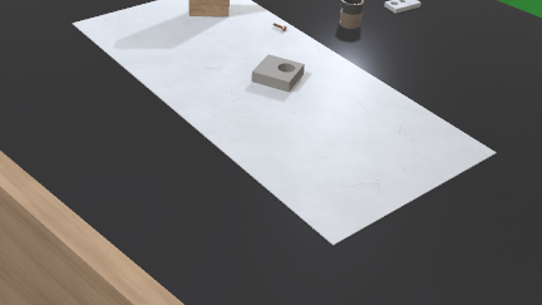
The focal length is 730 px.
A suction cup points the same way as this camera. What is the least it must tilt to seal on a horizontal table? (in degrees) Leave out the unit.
53
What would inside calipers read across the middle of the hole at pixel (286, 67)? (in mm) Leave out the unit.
28
